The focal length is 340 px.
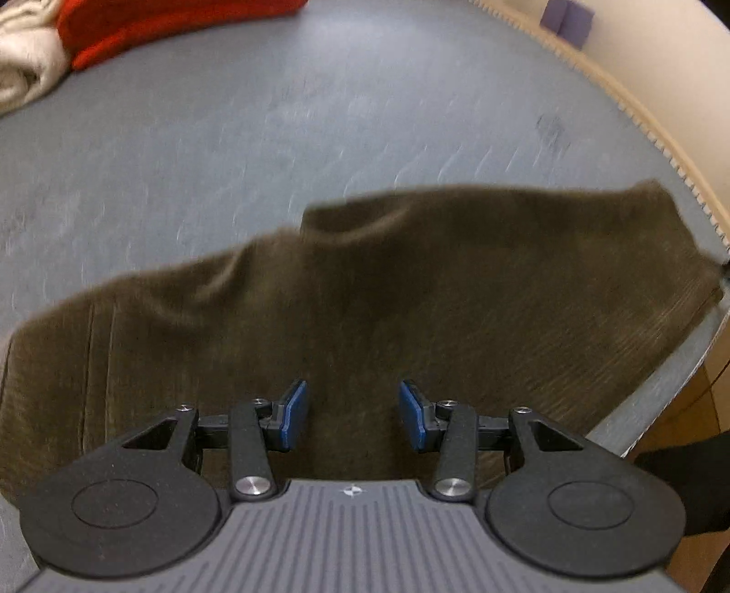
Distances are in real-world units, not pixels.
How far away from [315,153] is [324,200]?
0.076 metres

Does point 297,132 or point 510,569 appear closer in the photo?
point 510,569

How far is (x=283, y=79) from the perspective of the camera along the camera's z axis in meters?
0.418

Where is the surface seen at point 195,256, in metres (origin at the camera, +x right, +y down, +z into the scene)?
(-0.138, -0.048, 0.269)

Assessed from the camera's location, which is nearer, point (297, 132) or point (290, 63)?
point (297, 132)

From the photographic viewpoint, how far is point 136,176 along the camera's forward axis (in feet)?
1.010

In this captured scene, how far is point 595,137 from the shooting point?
1.575 ft

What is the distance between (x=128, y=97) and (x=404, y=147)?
476 mm

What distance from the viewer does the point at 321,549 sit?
4.7 cm

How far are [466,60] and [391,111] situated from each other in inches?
13.76

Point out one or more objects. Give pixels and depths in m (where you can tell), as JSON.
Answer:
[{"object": "cream blanket", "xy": [23, 73]}, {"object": "brown corduroy pants", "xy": [365, 292]}, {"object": "red blanket", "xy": [151, 23]}, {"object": "wall", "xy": [661, 54]}, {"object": "grey mattress", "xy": [319, 114], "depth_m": 0.378}]

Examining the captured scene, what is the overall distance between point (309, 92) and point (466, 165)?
24.2 cm

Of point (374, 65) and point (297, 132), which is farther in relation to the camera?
point (374, 65)

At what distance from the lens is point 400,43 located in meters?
0.538

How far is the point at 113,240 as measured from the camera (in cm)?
26.8

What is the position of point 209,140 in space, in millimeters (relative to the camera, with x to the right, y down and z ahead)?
(-172, -203, 340)

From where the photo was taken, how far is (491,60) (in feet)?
1.868

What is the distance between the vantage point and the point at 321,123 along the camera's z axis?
0.368 meters
